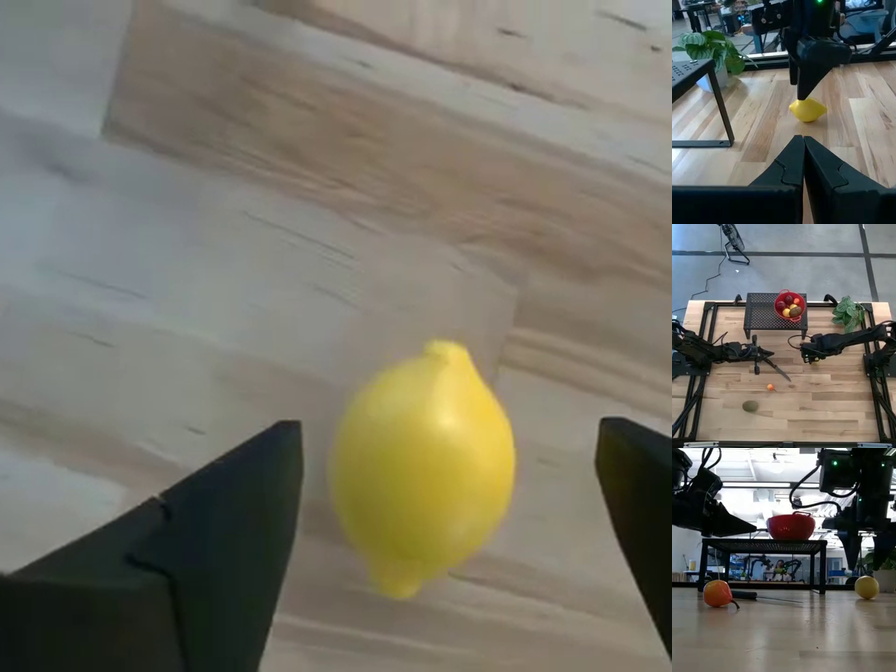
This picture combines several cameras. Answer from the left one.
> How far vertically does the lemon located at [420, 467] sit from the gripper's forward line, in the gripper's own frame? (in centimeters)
down 1.6 cm
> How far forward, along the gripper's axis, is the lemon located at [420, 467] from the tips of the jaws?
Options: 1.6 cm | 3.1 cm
1.6 cm
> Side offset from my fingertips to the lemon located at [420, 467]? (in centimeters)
left 0.7 cm
